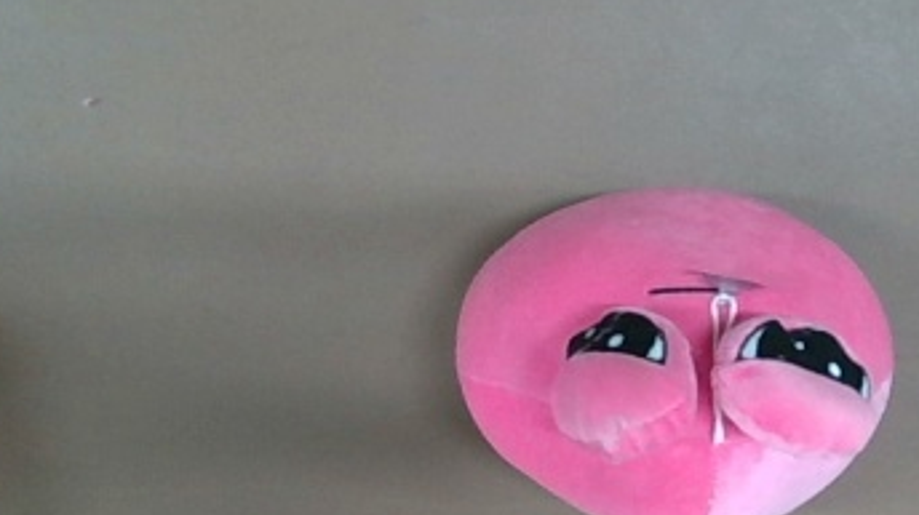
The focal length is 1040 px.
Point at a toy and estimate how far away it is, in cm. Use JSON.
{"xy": [674, 353], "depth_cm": 34.9}
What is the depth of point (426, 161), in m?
0.505
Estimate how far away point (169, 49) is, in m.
0.493
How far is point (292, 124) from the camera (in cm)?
50.1
